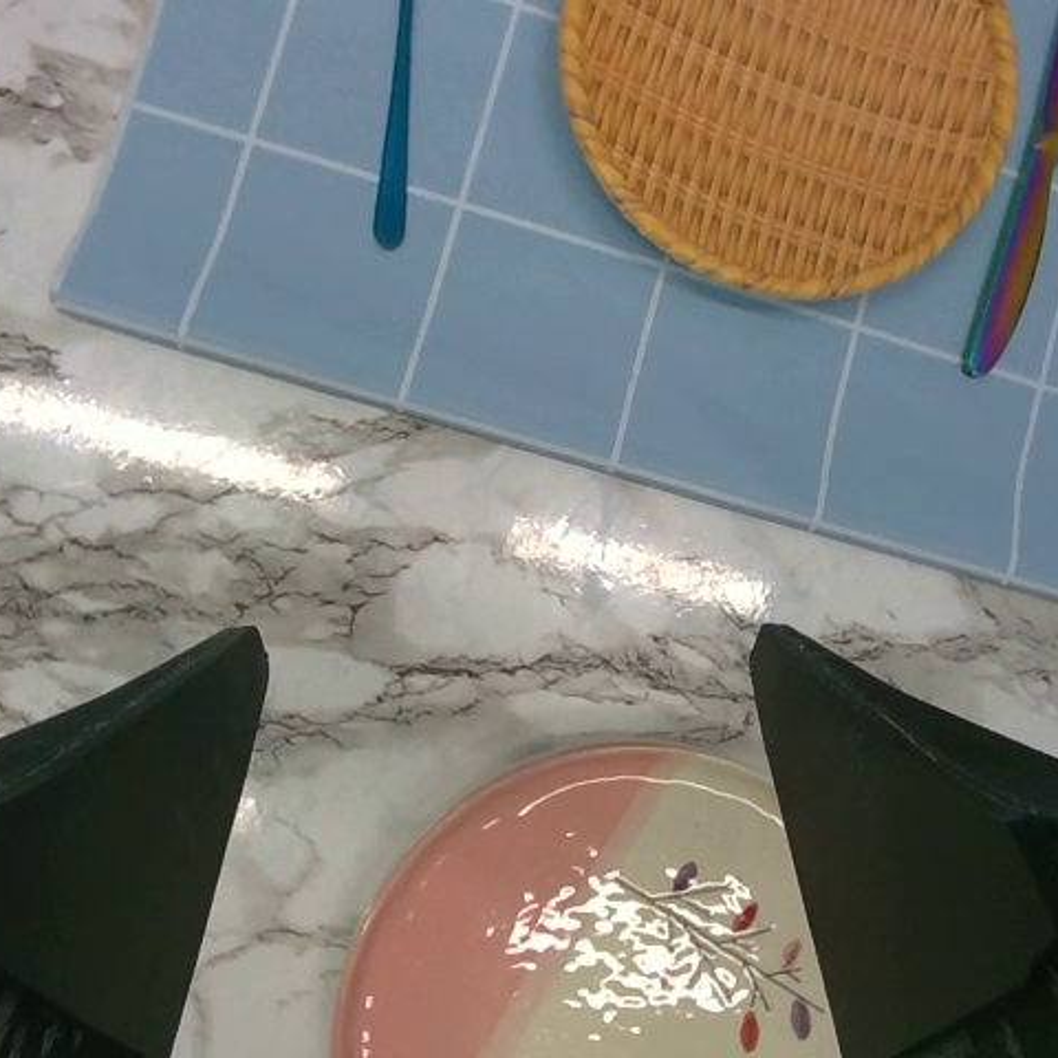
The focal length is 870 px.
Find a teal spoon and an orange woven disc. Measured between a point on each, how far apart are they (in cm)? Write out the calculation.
Teal spoon: at (395, 113), depth ~ 32.8 cm
Orange woven disc: at (787, 133), depth ~ 33.5 cm
Difference in the image plane ~ 15.2 cm
Depth difference = 33.5 - 32.8 = 0.7 cm
Distance = sqrt(difference in the image plane**2 + depth difference**2) = sqrt(15.2**2 + 0.7**2) = 15.2 cm
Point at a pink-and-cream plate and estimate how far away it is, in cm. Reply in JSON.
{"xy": [600, 929], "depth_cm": 31.2}
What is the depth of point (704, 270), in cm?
31.6
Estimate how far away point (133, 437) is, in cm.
31.8
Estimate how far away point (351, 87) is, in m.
0.328
